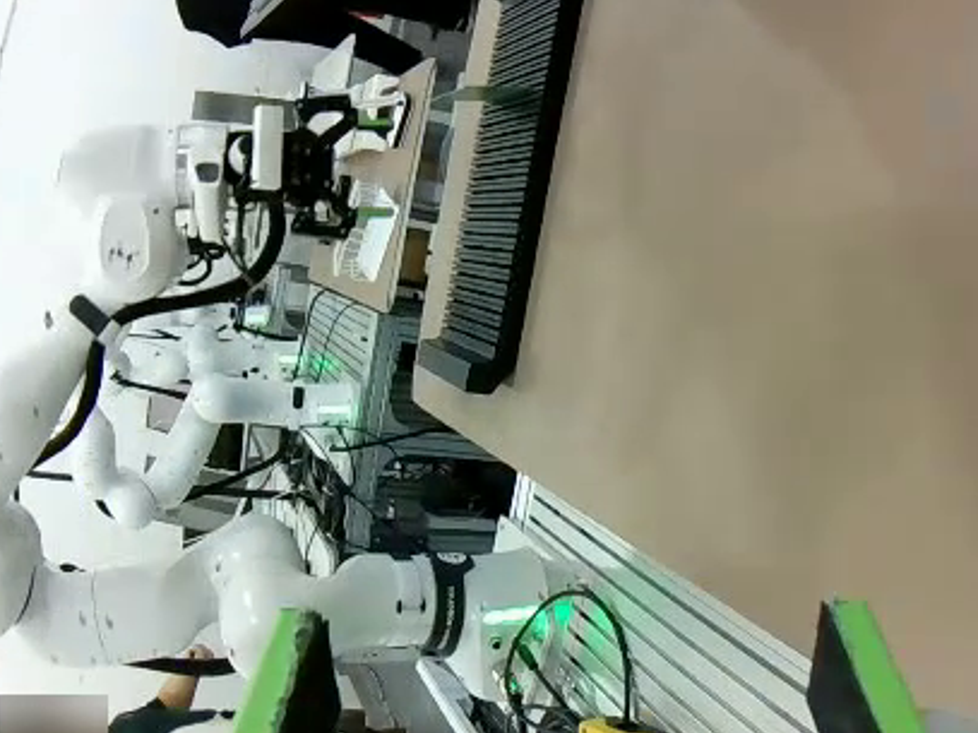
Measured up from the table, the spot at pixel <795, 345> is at 0 mm.
